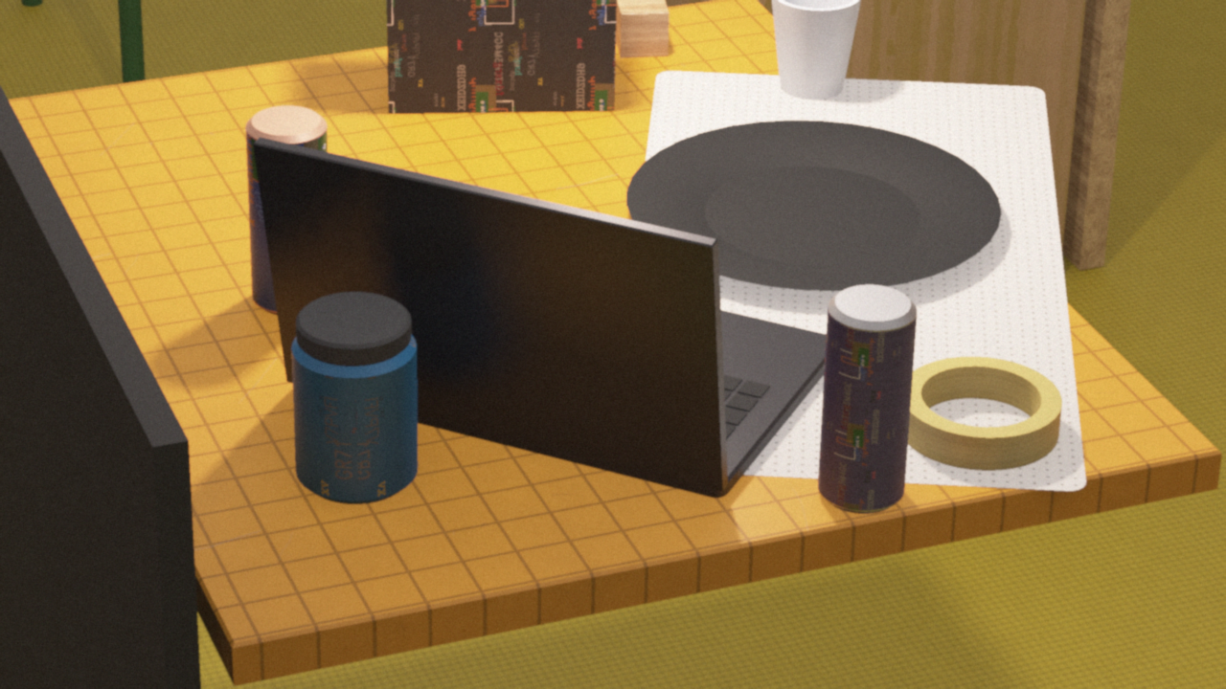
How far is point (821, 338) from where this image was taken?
2232mm

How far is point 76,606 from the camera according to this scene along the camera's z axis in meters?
2.167

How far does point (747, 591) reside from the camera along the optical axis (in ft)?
10.845

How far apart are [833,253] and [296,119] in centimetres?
39.1

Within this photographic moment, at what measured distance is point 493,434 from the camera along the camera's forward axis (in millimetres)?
2128

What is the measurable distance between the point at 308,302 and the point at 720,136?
0.470m

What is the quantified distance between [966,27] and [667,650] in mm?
840

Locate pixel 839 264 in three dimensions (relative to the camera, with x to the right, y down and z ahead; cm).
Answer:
(15.6, -5.5, 233.9)

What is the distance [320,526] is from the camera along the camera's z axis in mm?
2045

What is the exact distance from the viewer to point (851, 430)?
2037mm

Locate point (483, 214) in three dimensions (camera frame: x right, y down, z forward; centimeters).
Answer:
(-7.7, -7.7, 201.7)

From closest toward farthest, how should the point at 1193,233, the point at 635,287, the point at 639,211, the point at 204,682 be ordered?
the point at 635,287 → the point at 639,211 → the point at 204,682 → the point at 1193,233

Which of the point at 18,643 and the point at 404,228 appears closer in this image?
the point at 404,228

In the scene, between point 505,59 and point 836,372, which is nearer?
point 836,372

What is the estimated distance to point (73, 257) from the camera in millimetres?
2028

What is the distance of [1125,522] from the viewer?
134.91 inches

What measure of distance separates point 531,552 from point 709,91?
0.657 m
